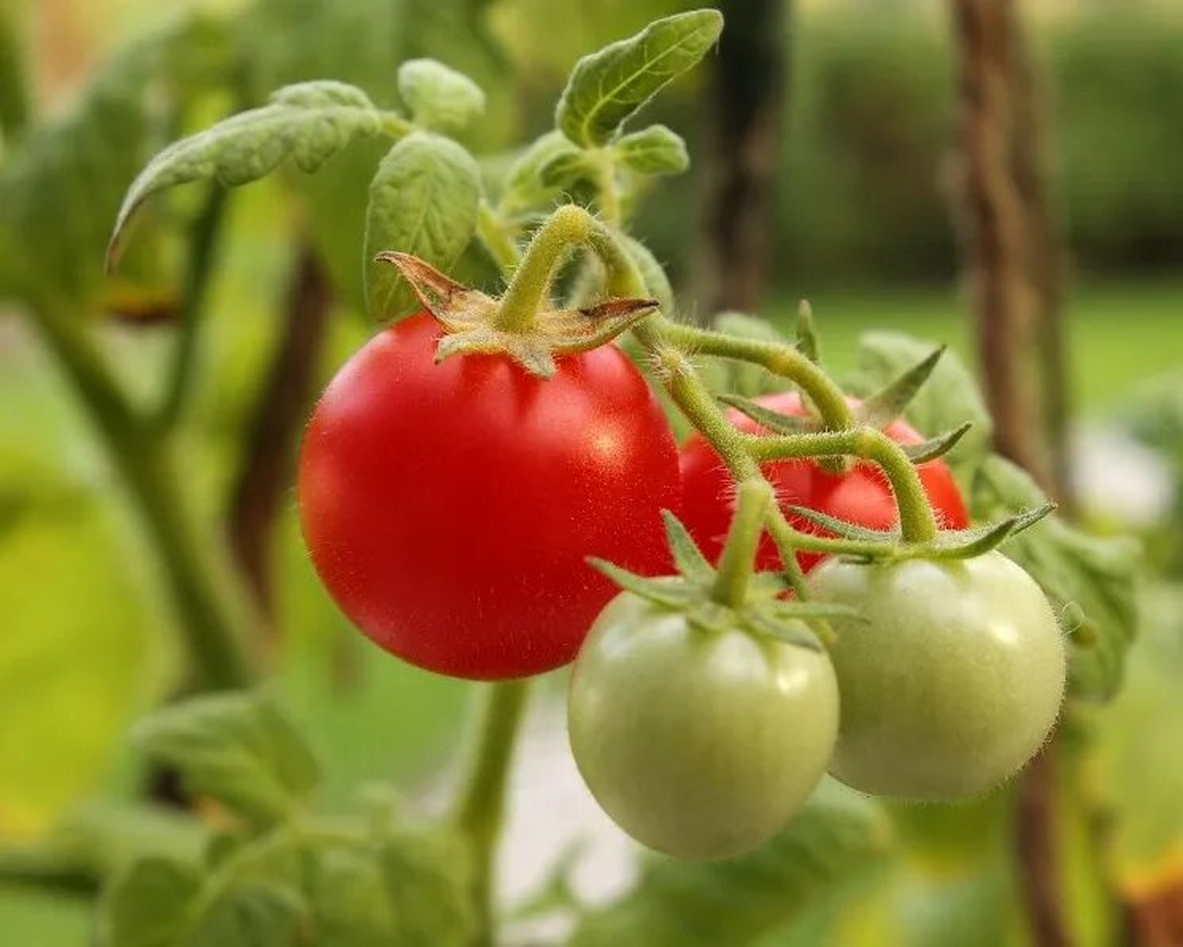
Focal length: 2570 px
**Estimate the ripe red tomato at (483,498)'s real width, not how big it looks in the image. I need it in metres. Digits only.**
0.04

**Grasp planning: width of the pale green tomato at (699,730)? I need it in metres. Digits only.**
0.03

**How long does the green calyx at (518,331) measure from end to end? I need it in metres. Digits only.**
0.03

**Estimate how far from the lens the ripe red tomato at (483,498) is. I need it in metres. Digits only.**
0.29

